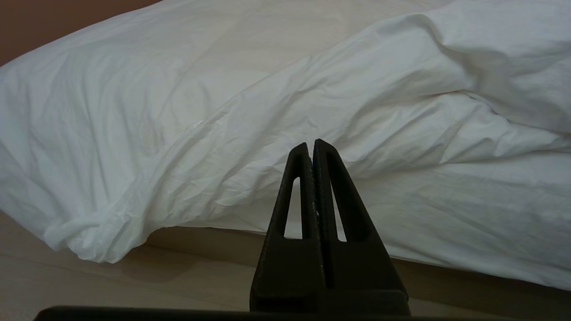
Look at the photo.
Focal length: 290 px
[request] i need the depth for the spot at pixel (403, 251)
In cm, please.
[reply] Approx. 55.6 cm
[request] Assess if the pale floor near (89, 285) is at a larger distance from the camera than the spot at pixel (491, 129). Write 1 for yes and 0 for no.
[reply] 1
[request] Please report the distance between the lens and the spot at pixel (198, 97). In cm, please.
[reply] Approx. 52.4 cm
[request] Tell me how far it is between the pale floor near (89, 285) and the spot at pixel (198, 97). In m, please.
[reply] Approx. 0.710 m
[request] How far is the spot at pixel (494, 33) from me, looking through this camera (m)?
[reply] Approx. 0.368 m
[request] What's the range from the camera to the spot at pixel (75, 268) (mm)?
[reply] Approx. 876 mm
